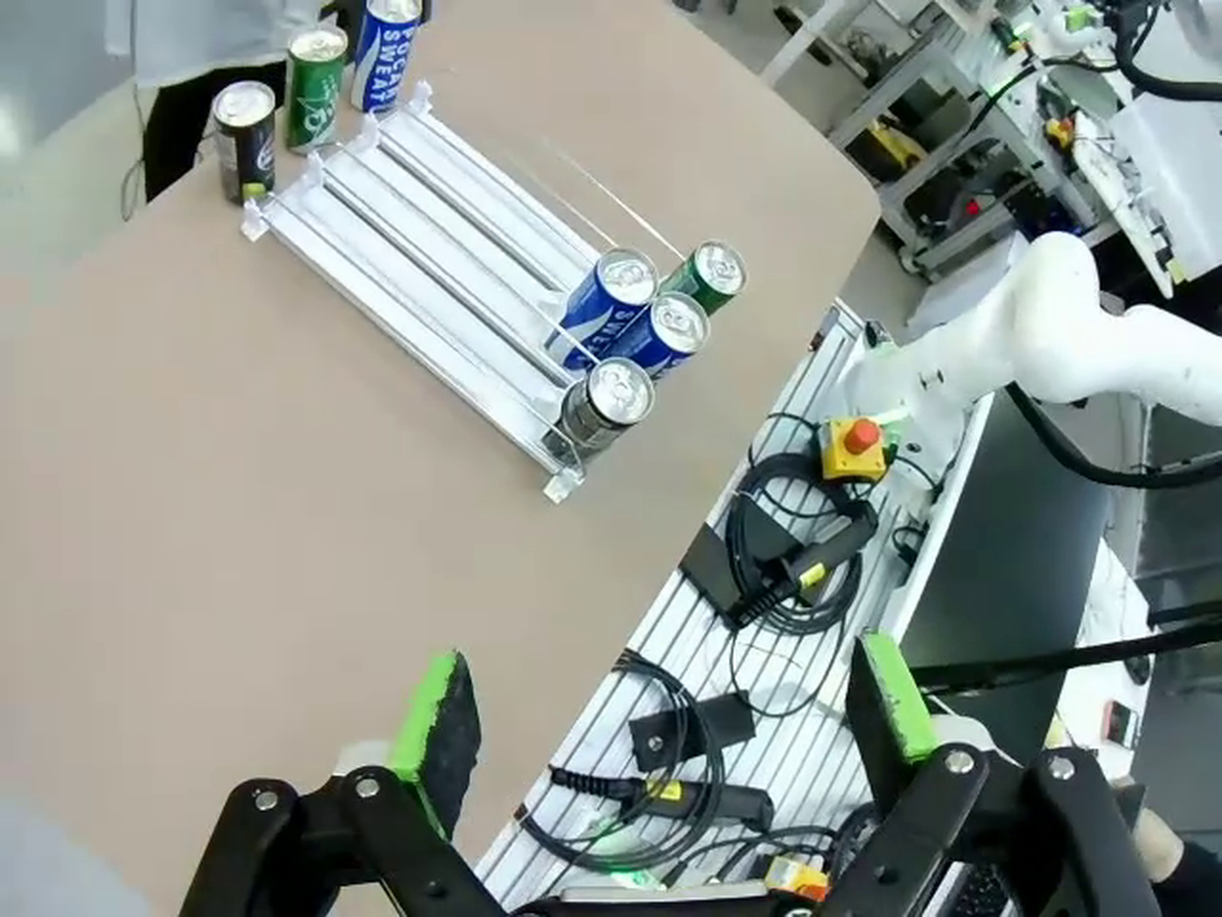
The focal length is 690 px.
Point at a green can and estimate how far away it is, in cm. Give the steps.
Location: (711, 276)
Edge pixels: (686, 258), (728, 300)
Apparent span = √((728 - 686)² + (300 - 258)²) = 59 px
Physical span ≈ 4.9 cm
Depth = focal length × physical span / apparent span = 690 × 4.9 / 59 = 57.3 cm
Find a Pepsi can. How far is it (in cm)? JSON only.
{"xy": [388, 37], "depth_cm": 52.7}
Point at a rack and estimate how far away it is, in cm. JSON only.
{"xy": [434, 243], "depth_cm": 60.8}
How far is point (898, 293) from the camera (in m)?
2.342
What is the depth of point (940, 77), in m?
2.355
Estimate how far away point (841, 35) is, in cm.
258.1
